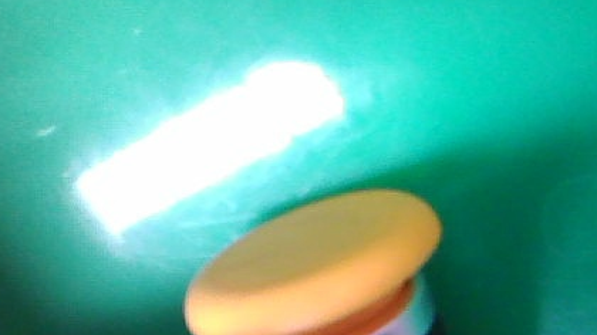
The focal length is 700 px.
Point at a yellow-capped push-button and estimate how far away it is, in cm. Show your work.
Location: (329, 263)
Edge pixels: (186, 320), (438, 220)
Size in pixels = √((438 − 186)² + (320 − 220)²) = 271 px
Physical size ≈ 4.0 cm
Depth = focal length × physical size / size in pixels = 700 × 4.0 / 271 = 10.3 cm
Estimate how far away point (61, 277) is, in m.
0.127
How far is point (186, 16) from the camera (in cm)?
11.3
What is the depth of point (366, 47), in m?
0.116
